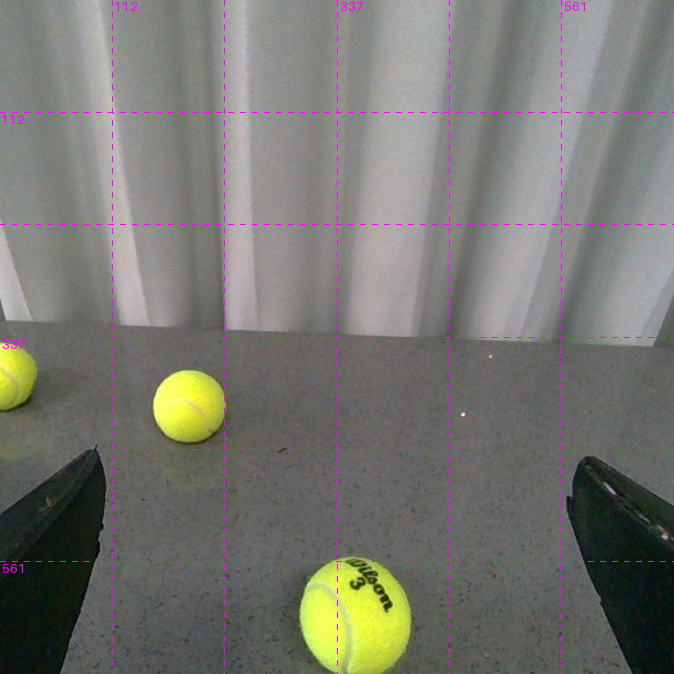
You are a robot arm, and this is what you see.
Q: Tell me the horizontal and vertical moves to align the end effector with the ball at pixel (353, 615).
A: The gripper is lined up with the ball at pixel (353, 615) once it moves 3.1 centimeters right and 21.9 centimeters down.
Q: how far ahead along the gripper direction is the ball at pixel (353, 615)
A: The approach depth from the fingertips to the ball at pixel (353, 615) is about 11.8 centimeters.
